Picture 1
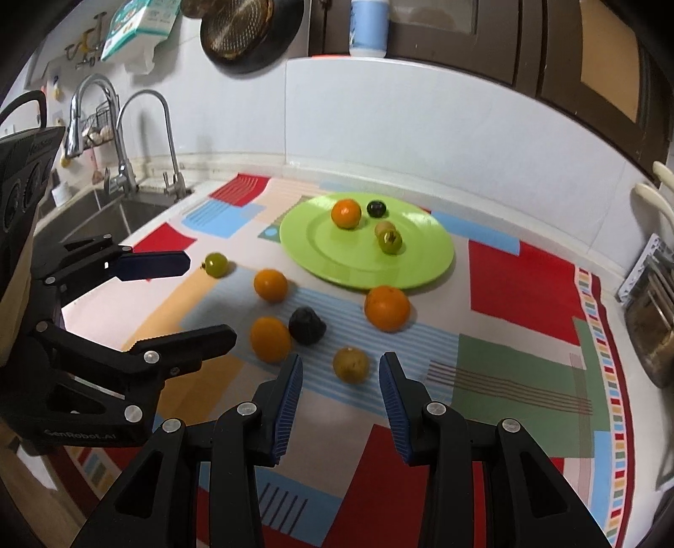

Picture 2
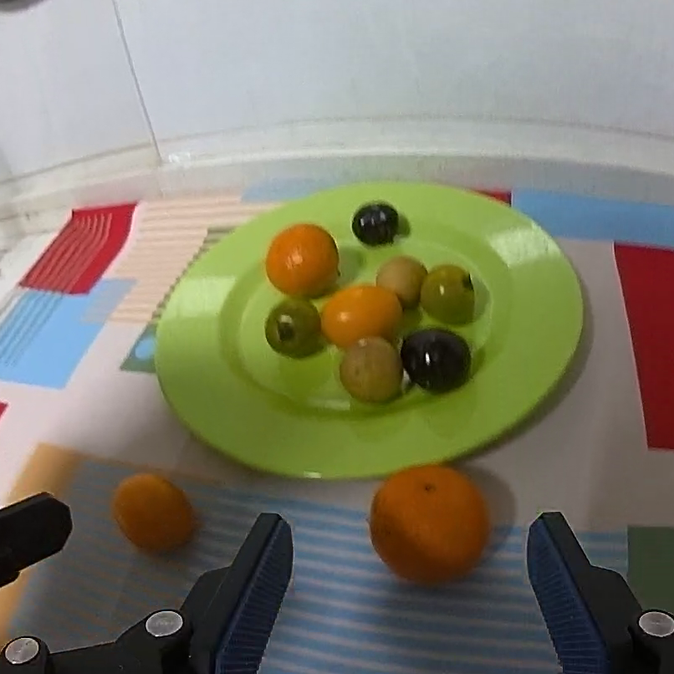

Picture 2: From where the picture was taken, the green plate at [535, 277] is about 26 centimeters away.
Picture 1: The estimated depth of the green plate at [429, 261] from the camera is 29 centimeters.
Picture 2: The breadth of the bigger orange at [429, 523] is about 4 centimeters.
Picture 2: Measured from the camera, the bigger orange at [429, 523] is 16 centimeters away.
